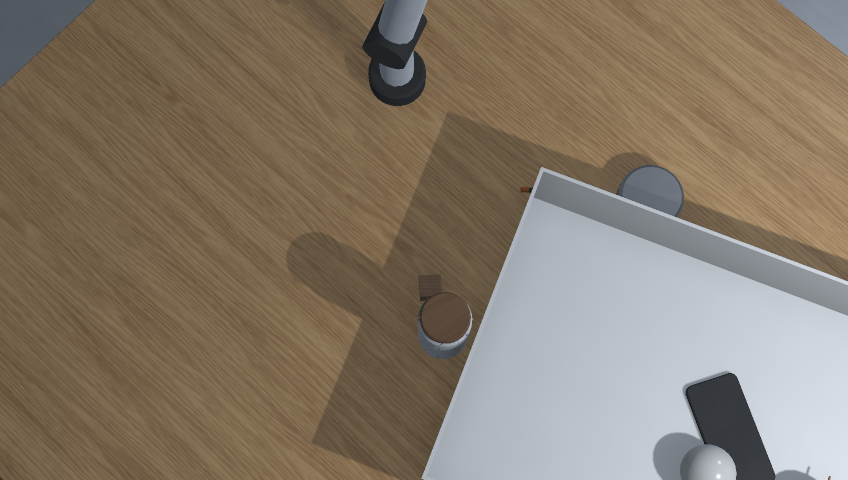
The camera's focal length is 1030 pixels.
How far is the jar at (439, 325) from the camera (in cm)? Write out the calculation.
True size ≈ 6.1 cm
Edge pixels: (418, 325), (471, 325)
Size in pixels = 471 - 418 = 53 px
Distance from the camera = focal length * true size / size in pixels = 1030 * 6.1 / 53 = 118.5 cm
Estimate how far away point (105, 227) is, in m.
1.368
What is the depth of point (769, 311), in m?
1.342
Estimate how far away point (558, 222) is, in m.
1.368
